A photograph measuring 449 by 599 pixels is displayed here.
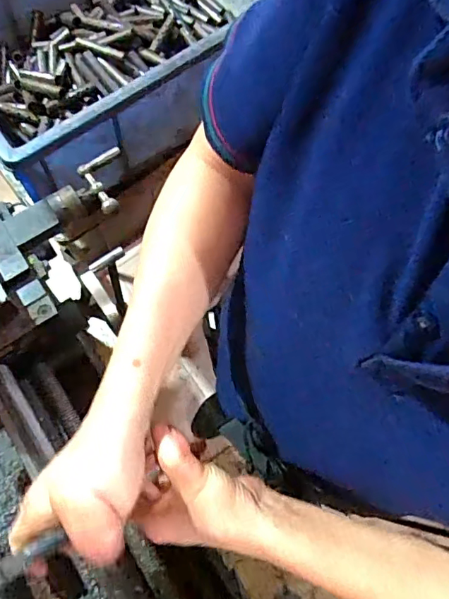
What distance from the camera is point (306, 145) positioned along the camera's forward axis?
0.261m

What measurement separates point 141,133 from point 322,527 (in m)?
0.515

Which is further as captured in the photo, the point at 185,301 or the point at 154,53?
the point at 154,53

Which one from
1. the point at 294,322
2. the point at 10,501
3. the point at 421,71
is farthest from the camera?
the point at 10,501

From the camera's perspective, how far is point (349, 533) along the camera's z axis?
0.364 meters

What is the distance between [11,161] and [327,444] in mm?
437

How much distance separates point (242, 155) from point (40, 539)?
28.7 cm

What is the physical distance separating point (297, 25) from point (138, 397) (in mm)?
235

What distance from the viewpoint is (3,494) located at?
1.601ft

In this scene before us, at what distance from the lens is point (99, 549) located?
1.014 ft

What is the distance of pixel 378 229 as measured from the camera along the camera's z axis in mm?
229

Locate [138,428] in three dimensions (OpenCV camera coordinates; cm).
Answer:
(-5.7, 8.3, 32.9)

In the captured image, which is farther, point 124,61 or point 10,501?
point 124,61

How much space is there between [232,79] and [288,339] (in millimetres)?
173

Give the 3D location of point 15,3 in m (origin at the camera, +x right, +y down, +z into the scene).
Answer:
(-0.323, -0.458, 0.745)

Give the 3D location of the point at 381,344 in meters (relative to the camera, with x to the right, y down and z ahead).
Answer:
(0.073, 0.021, 0.248)

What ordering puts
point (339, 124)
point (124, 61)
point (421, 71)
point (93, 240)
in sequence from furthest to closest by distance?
point (93, 240) > point (124, 61) > point (339, 124) > point (421, 71)

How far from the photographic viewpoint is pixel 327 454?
1.227 feet

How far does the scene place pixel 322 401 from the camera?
338 mm

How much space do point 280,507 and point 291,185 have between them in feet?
0.748

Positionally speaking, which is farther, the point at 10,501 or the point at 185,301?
the point at 10,501

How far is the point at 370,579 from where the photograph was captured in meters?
0.349

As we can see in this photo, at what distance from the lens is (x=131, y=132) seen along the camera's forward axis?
65.2cm
